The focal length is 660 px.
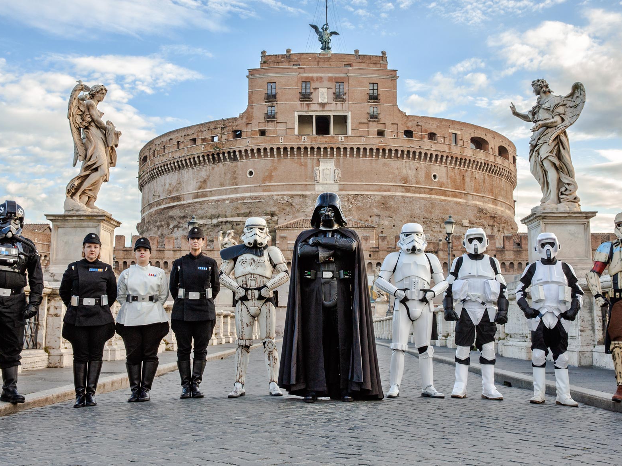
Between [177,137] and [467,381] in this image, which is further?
[177,137]

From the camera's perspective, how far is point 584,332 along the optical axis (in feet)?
28.6

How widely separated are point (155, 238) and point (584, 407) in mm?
42945

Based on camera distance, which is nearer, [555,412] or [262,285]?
[555,412]

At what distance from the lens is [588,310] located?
862cm

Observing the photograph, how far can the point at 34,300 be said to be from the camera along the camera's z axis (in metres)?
5.50

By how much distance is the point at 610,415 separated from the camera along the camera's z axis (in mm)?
5140

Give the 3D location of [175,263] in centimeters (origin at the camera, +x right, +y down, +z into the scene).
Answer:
(-132, 30, 643)

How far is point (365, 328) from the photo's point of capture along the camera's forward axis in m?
5.80

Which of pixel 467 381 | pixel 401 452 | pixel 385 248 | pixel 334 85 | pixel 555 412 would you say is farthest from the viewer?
pixel 334 85

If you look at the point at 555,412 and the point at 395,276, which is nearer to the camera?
the point at 555,412

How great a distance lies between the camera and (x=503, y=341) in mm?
11430

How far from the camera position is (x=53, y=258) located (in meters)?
9.70

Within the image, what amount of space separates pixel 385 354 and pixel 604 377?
766cm

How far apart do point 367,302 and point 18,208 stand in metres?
3.19

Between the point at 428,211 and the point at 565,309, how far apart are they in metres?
50.2

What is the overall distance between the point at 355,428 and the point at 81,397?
256 cm

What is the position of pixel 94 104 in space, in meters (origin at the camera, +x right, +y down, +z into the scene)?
(-3.25, -1.93, 9.96)

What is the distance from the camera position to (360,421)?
4.60m

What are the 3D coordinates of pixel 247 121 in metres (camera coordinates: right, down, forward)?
(-5.35, -9.32, 55.29)

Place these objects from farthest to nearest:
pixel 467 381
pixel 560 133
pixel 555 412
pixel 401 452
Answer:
pixel 560 133, pixel 467 381, pixel 555 412, pixel 401 452

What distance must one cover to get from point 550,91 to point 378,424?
7292 mm

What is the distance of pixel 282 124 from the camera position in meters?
54.2
